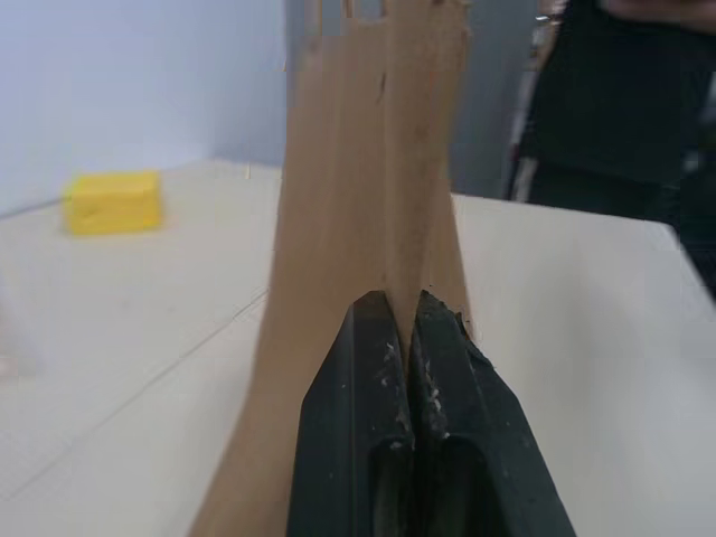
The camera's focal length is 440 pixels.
Operator: How much distance separates the camera from pixel <694, 33>? Use centimeters.
Robot: 86.1 centimeters
Operator: How much distance separates the camera from pixel <21, 356>? Use centimeters.
Robot: 31.9 centimeters
Operator: How much distance separates the camera from pixel <102, 226>? Use centimeters.
Robot: 51.6 centimeters
Operator: How much distance separates the camera from pixel <441, 345>? Use centimeters.
Robot: 6.8 centimeters
Operator: How much distance separates the camera from pixel <481, 389>? Use centimeters.
Robot: 6.3 centimeters
Operator: How much distance separates the camera from pixel <369, 387>? Use centimeters.
Robot: 6.1 centimeters
Operator: Give me the range from the camera to pixel <630, 74>. Use centimeters.
Robot: 88.3 centimeters
